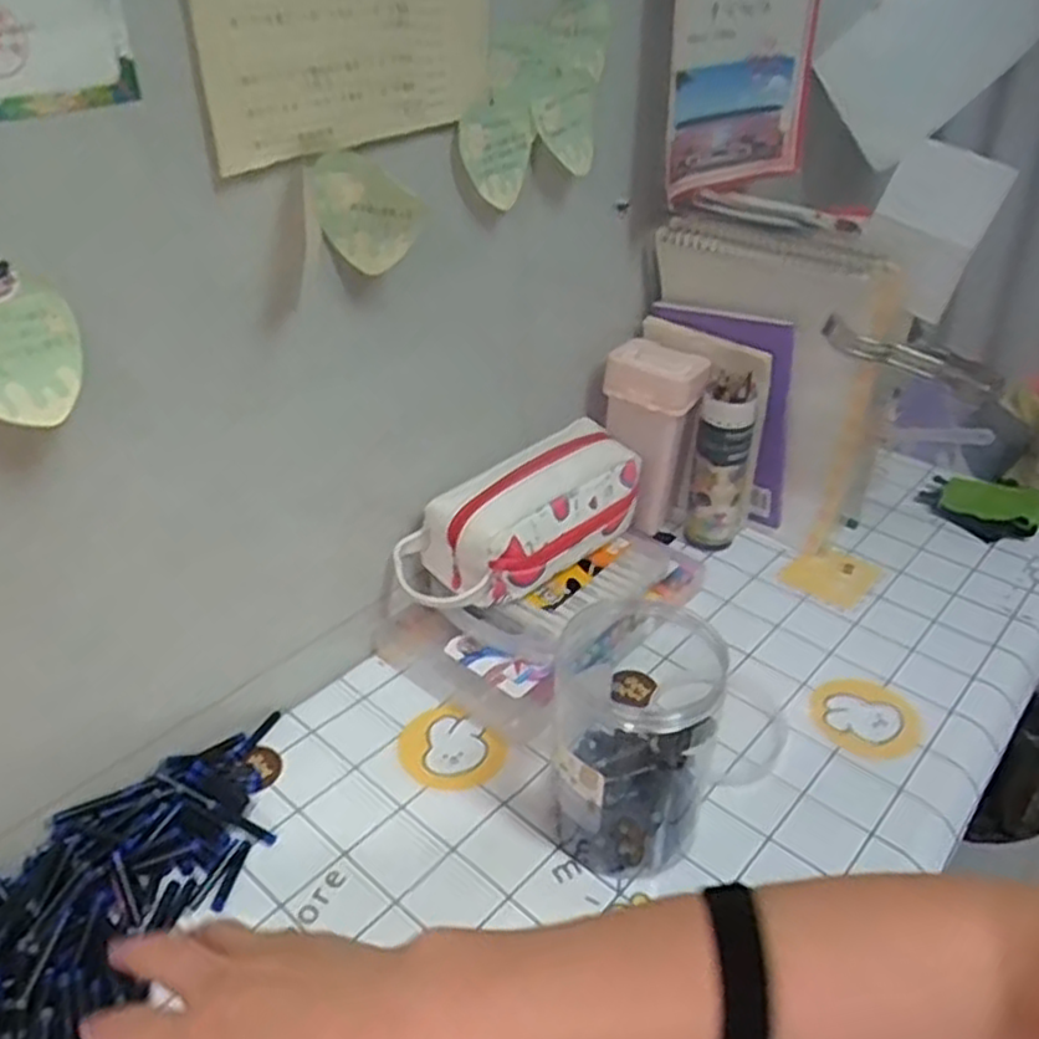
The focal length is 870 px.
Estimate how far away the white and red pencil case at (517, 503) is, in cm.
69.0
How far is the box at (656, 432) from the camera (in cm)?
82.1
